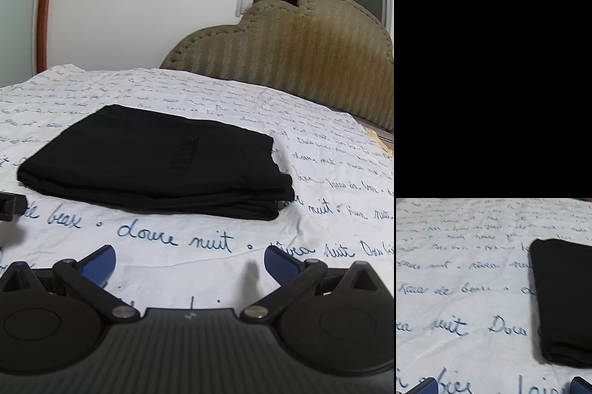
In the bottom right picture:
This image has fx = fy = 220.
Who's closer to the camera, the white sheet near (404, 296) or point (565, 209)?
white sheet near (404, 296)
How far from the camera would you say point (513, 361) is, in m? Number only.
0.168
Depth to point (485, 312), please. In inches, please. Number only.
8.7
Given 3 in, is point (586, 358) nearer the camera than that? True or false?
false
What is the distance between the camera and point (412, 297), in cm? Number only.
25.2
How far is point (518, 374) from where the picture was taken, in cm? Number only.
15.6
